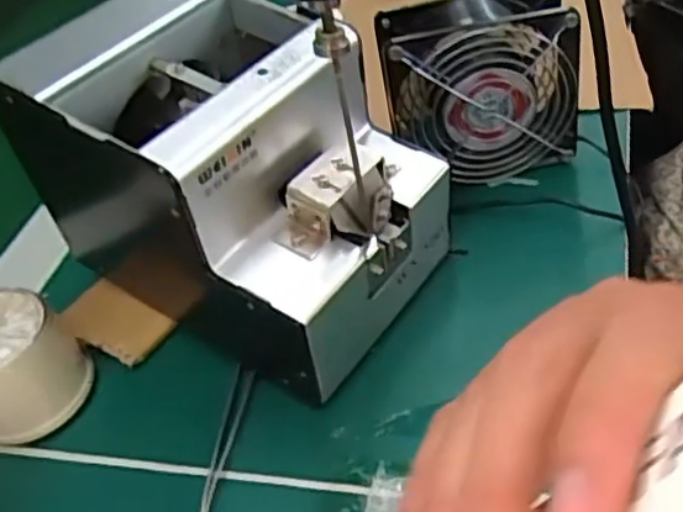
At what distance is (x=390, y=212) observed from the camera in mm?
392

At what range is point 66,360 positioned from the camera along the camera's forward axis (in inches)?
17.46

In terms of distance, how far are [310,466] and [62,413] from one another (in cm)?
13.4

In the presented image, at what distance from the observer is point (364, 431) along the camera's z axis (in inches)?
15.81

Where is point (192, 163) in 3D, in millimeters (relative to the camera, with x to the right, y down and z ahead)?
(-59, -40, 337)

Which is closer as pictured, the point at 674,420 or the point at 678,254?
the point at 674,420

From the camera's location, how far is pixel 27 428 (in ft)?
1.423

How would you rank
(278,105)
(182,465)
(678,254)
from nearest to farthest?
(278,105)
(182,465)
(678,254)

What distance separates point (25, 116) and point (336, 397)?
19.8 cm

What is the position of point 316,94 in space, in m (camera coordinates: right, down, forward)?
(-0.010, -0.081, 0.384)

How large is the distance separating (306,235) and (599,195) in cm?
21.2

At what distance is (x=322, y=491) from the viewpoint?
38.9cm

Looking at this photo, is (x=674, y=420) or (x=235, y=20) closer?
(x=674, y=420)

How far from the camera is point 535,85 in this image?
0.454 meters

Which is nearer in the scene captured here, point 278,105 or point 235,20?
point 278,105

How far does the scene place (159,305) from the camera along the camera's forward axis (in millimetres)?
463

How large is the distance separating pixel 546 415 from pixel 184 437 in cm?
29.8

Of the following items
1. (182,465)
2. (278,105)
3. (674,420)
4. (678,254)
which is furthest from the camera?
(678,254)

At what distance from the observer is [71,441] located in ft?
1.431

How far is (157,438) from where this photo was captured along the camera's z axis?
42.5 cm

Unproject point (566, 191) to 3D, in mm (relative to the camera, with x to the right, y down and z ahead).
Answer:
(151, -42, 491)

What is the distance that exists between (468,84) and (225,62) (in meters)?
0.139

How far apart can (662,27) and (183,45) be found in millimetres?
513
